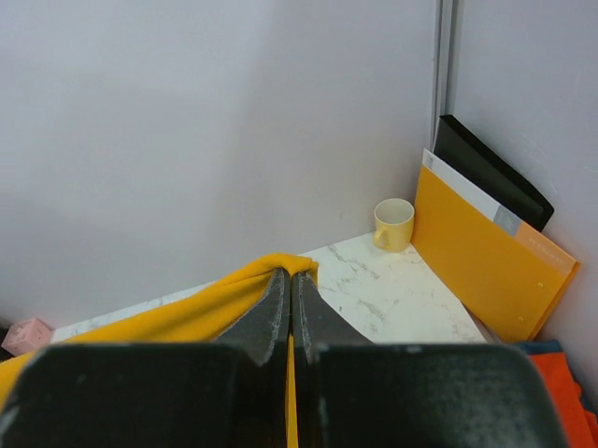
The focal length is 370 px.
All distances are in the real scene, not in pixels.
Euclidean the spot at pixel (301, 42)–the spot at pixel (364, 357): 604 millimeters
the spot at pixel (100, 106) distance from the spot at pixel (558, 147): 647 millimeters
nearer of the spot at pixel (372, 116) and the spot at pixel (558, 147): the spot at pixel (558, 147)
